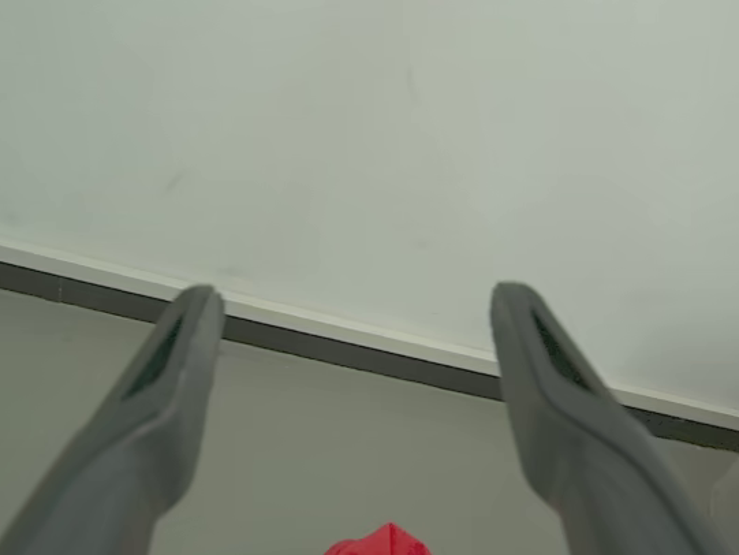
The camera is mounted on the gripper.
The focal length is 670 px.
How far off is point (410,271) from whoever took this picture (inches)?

30.3

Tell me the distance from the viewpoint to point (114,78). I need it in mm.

628

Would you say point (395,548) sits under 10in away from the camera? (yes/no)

No.

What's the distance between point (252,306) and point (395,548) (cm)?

38.1

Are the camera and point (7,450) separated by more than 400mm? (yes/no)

Yes.

